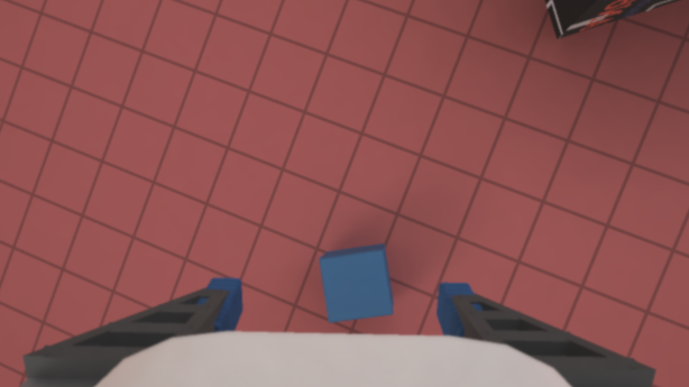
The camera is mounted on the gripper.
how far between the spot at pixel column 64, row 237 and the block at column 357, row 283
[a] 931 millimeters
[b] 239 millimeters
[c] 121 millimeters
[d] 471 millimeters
[c]
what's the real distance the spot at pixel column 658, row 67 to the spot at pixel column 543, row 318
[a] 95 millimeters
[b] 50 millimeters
[a]
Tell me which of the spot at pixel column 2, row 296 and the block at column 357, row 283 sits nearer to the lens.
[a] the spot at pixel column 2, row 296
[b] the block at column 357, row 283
[b]
